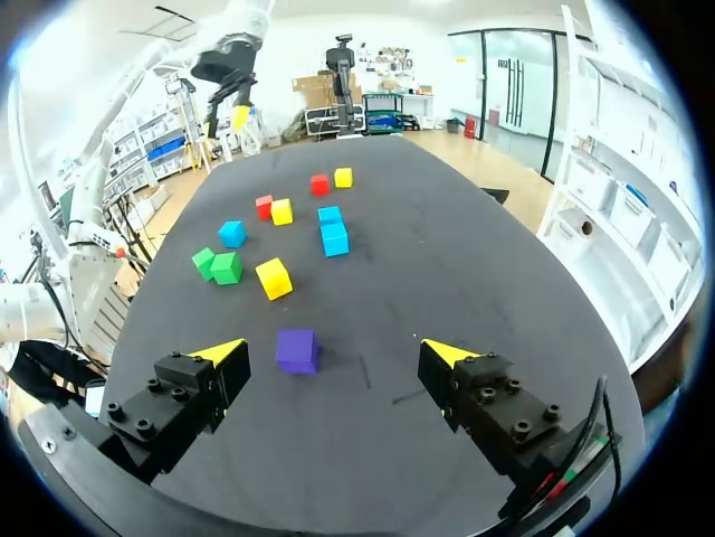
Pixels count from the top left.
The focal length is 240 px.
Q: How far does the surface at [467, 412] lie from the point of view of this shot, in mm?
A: 56 mm
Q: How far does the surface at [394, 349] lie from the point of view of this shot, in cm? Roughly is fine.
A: 20 cm
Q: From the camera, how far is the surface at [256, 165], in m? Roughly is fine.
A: 0.64 m
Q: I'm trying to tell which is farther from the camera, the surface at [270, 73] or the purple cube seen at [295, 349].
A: The surface at [270, 73]
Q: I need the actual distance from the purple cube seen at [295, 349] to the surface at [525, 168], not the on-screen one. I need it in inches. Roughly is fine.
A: 152 in
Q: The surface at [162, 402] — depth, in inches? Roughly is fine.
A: 2 in
